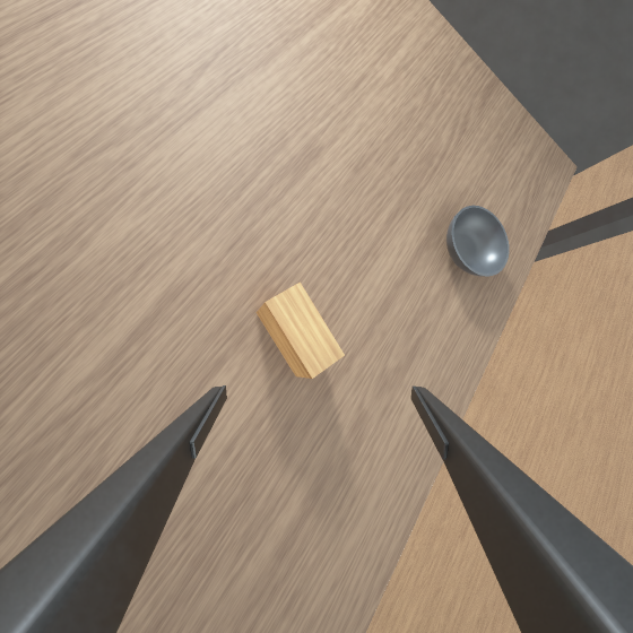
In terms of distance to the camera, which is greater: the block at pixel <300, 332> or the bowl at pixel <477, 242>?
the bowl
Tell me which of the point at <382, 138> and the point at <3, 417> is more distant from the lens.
the point at <382, 138>
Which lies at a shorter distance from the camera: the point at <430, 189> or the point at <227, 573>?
the point at <227, 573>
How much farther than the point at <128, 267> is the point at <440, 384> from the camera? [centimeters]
9.1 cm
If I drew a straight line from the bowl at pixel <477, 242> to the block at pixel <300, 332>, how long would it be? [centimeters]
30.3 cm
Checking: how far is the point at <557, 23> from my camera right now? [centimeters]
41.0 cm
